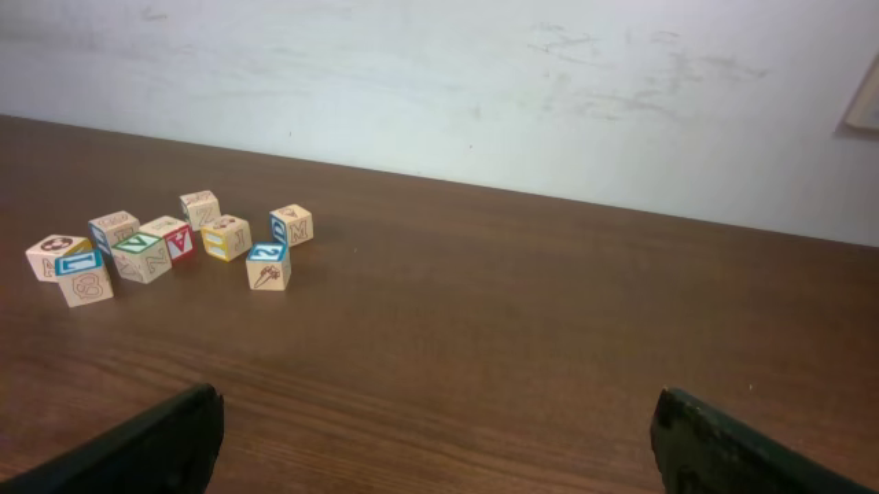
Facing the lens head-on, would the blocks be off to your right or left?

Right.

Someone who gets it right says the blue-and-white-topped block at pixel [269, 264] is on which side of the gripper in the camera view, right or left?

Left.

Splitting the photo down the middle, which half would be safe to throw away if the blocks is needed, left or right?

Right.

